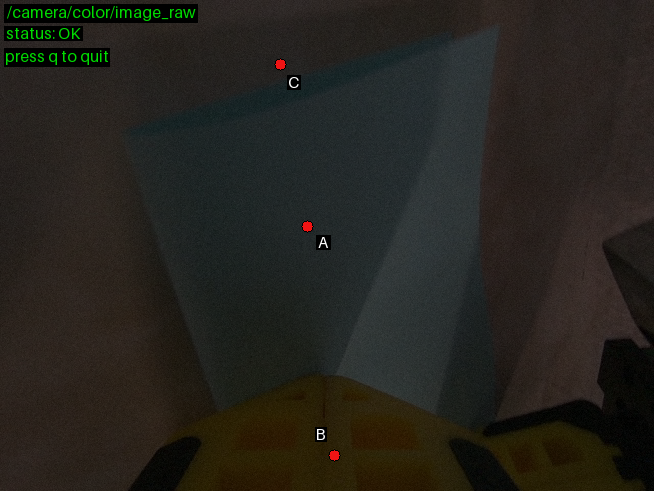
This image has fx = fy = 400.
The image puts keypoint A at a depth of 3.3 in.
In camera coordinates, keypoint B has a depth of 2.4 in.
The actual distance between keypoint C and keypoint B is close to 2.7 in.
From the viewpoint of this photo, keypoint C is 3.0 in away.
